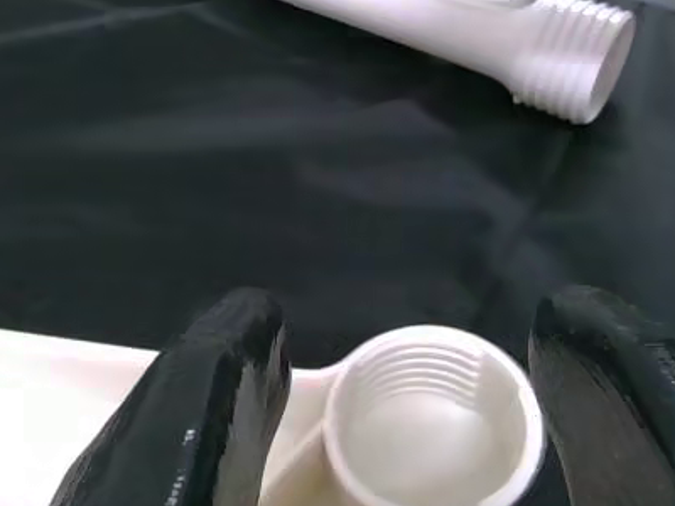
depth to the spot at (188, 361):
7.6cm
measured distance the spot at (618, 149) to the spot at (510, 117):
4.6cm
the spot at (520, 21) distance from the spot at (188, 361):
23.6cm
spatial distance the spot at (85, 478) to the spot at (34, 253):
19.8cm
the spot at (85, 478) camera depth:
6.5cm
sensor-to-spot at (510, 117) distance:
28.8cm
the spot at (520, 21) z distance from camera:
27.0cm
